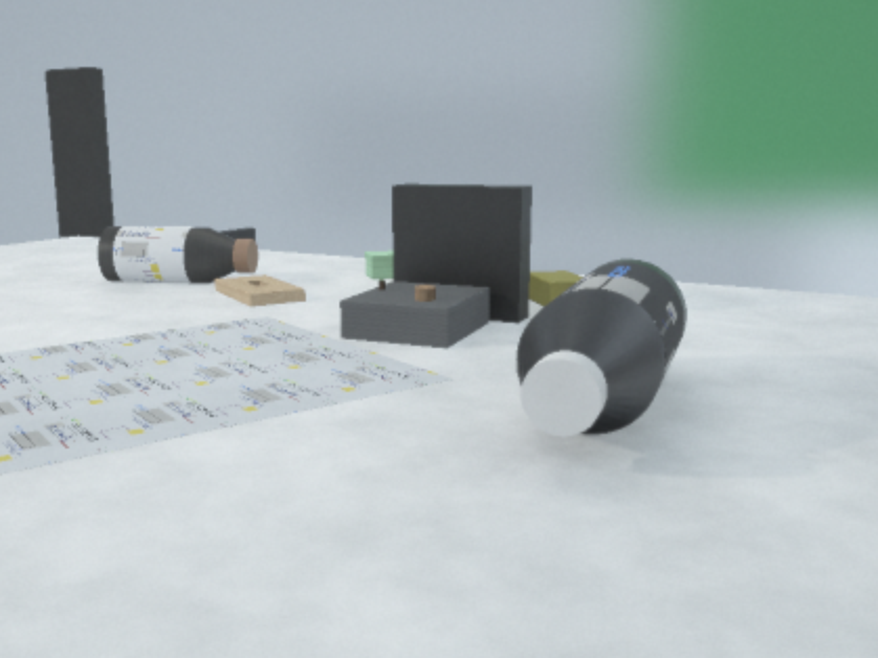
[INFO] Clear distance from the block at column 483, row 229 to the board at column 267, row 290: 0.083 m
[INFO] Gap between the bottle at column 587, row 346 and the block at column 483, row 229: 0.112 m
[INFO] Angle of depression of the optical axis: 12°
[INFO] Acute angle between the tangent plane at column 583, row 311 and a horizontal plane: 28°
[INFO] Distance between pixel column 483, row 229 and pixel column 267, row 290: 0.183 m
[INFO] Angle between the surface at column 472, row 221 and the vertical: 0°
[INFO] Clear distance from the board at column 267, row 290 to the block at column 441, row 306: 0.089 m
